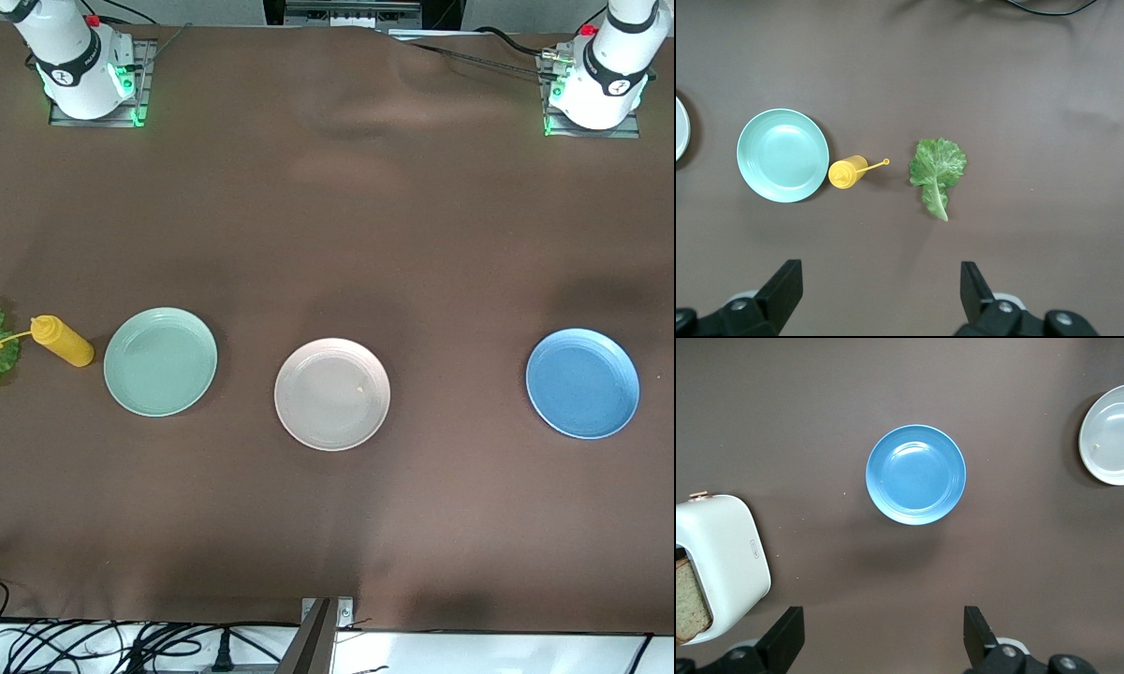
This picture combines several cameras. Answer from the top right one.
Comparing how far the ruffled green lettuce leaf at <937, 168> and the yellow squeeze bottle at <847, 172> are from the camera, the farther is the ruffled green lettuce leaf.
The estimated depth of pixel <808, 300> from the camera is 63 centimetres.
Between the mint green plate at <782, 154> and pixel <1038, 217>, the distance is 58 centimetres.
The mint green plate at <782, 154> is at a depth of 59 centimetres.
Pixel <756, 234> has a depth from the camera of 62 centimetres.
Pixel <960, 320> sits 63 centimetres from the camera.
